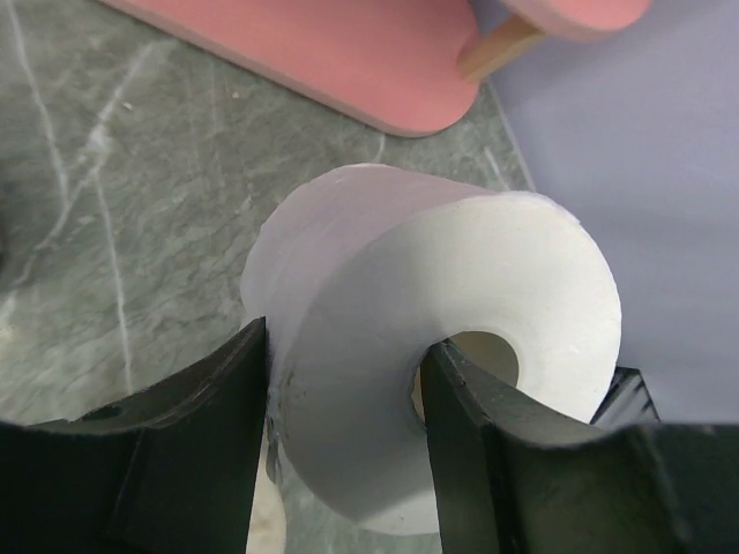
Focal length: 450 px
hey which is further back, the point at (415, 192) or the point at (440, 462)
the point at (415, 192)
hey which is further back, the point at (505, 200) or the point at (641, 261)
the point at (641, 261)
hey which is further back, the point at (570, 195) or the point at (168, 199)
the point at (570, 195)
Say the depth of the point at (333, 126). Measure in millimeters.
383 mm
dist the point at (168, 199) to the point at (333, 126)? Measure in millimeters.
149 mm
